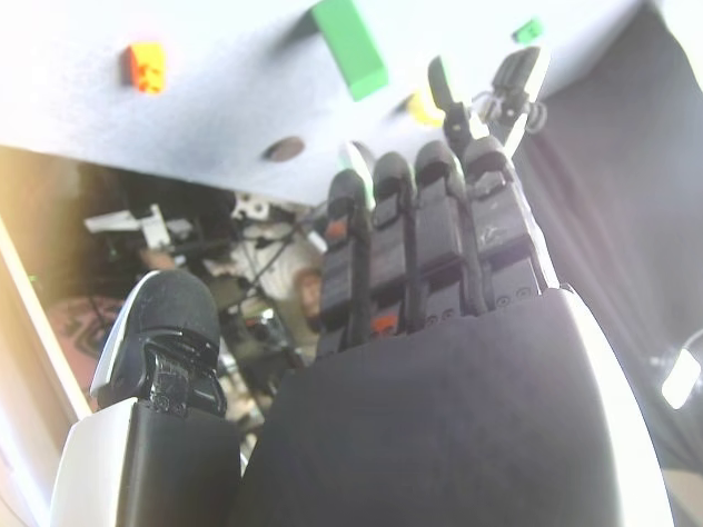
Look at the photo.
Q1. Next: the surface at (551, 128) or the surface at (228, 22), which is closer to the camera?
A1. The surface at (228, 22).

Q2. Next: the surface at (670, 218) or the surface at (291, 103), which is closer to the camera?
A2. The surface at (291, 103).

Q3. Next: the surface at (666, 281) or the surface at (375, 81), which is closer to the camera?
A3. The surface at (375, 81).

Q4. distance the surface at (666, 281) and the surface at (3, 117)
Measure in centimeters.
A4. 95.8 cm.

